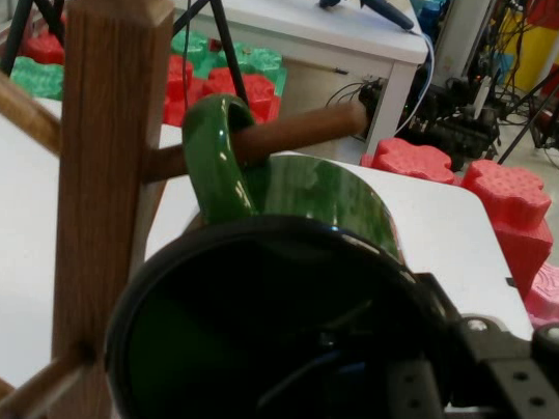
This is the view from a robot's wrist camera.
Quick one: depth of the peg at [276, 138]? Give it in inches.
6.5 inches.
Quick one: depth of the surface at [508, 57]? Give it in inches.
111.9 inches.
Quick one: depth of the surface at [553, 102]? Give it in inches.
105.0 inches.
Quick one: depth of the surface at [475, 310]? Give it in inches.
23.6 inches.
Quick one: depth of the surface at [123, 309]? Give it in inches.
5.9 inches.
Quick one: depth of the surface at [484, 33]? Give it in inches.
84.8 inches.
